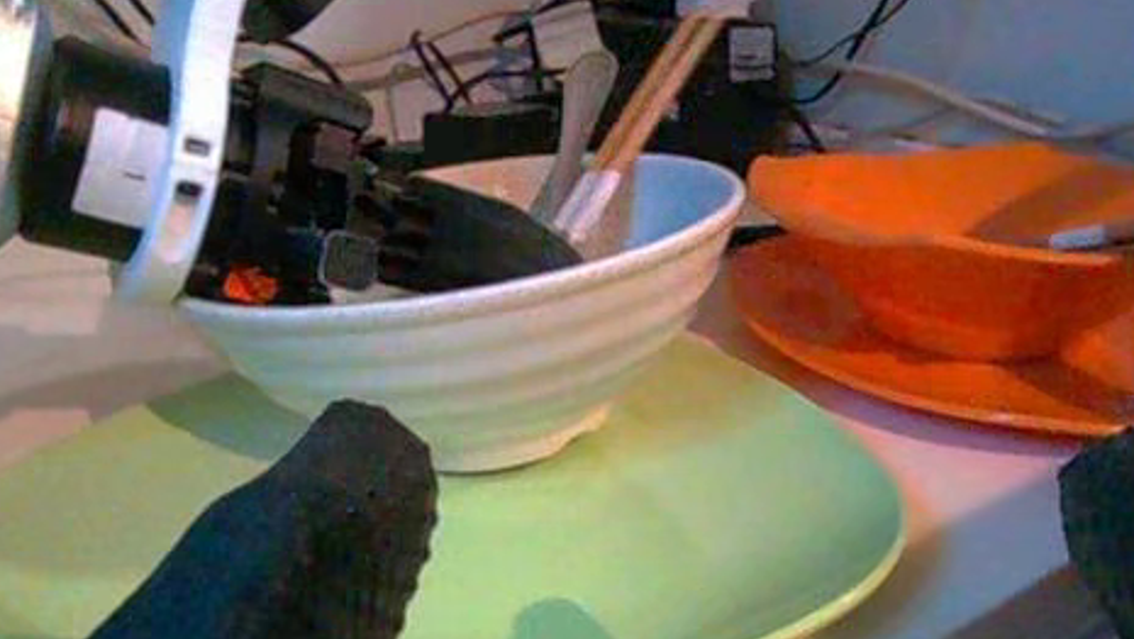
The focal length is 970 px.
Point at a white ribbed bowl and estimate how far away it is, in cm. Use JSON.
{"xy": [510, 369], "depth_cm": 22.2}
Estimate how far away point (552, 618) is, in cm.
21.5
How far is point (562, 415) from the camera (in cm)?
24.7
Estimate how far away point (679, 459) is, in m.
0.281
